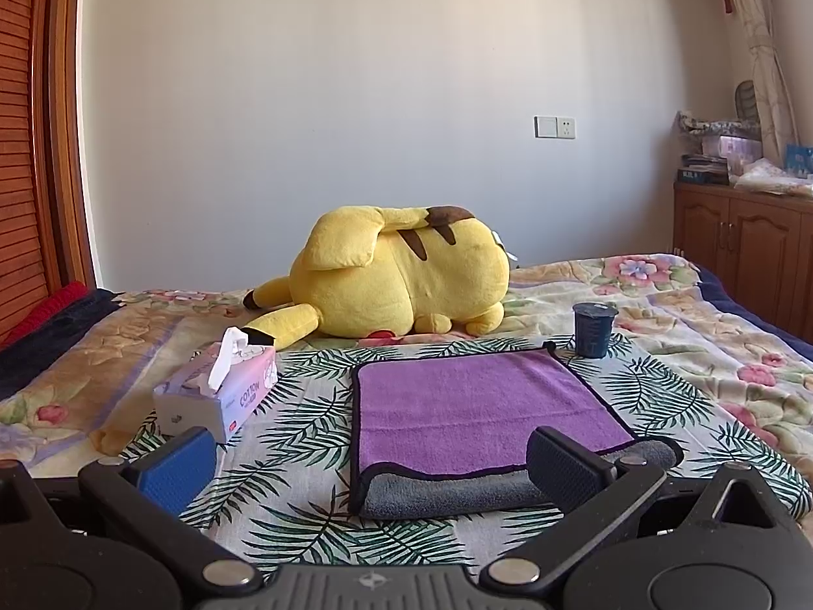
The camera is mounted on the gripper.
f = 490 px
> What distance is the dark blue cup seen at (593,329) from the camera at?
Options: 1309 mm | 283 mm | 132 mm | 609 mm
609 mm
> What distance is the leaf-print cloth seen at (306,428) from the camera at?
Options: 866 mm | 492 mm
492 mm
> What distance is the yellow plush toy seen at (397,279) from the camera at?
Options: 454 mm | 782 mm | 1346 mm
782 mm
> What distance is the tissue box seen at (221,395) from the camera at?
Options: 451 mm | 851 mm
451 mm
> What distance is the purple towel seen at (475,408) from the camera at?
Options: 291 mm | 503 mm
503 mm
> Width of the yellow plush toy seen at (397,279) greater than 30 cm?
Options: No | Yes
No
